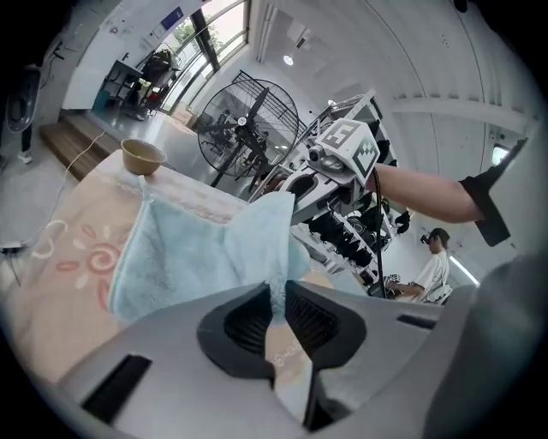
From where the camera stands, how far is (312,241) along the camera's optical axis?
4.104 ft

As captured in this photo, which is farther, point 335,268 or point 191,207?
point 335,268

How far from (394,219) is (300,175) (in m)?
2.218

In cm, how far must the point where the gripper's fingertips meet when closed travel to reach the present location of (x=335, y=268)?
269.0

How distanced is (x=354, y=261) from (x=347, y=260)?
16.6 centimetres

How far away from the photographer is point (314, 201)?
17.9 cm

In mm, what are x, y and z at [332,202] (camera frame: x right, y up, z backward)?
(90, 23, -194)

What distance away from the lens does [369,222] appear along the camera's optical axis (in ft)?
4.048

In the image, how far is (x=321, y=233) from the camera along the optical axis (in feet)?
4.098

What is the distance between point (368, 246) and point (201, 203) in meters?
2.143

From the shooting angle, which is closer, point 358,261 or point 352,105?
point 352,105

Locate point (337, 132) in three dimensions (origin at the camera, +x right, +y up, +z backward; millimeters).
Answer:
(95, 129, -165)

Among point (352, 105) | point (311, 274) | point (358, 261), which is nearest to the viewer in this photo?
point (311, 274)

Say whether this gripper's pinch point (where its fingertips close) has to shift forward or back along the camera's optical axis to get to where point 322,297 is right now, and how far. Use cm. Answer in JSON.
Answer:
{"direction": "back", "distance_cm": 3.9}

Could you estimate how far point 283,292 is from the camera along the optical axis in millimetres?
99

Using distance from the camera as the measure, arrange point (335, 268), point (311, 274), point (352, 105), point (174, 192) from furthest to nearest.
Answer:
point (335, 268)
point (352, 105)
point (311, 274)
point (174, 192)

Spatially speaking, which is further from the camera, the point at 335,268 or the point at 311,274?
the point at 335,268

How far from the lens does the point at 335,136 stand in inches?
6.58

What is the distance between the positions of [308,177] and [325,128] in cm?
116.2

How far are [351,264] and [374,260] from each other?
1.624ft

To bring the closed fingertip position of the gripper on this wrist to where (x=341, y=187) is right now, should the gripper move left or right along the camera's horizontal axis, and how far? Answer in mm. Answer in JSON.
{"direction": "right", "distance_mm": 94}

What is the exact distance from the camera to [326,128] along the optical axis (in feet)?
3.261

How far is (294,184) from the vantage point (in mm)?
230

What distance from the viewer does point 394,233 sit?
1635 mm

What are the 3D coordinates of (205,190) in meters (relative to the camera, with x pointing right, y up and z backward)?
(-0.225, 0.085, -0.386)

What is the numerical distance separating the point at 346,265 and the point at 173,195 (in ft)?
6.189

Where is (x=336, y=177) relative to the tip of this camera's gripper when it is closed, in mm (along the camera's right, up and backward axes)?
(80, 110, -63)
